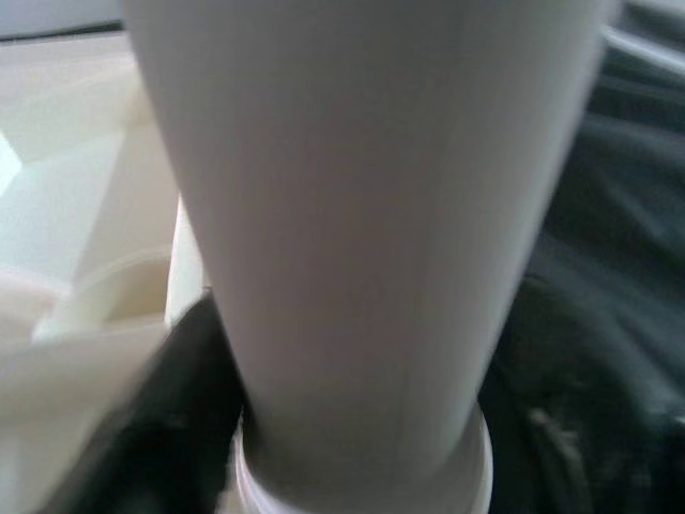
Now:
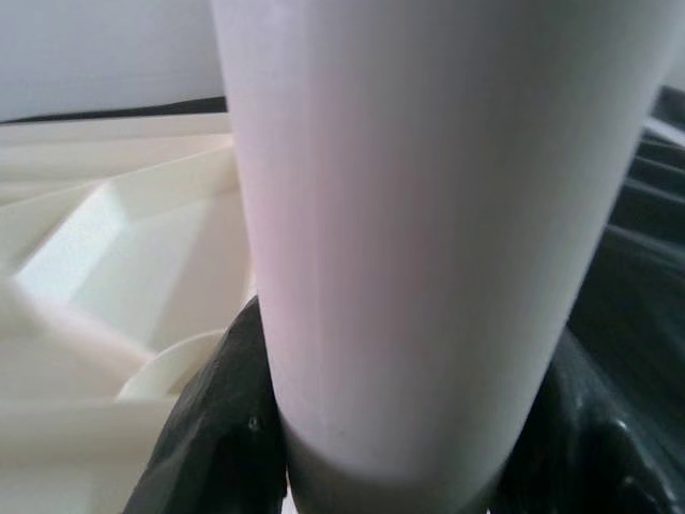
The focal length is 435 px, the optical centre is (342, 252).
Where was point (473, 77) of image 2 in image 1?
out of view
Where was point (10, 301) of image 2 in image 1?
out of view
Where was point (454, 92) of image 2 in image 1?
out of view
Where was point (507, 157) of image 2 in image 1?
out of view
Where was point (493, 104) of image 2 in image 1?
out of view
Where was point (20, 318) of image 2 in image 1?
out of view
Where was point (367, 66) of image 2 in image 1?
out of view
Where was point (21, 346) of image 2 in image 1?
out of view
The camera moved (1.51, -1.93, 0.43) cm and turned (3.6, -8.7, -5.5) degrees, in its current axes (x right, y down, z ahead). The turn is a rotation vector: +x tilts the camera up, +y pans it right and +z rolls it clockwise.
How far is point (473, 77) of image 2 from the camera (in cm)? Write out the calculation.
Match in image 1: out of view, so can't triangulate
Depth by eye ~ 3.9 cm
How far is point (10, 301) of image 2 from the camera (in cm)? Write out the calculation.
Match in image 1: out of view, so can't triangulate
Depth by eye ~ 21.9 cm
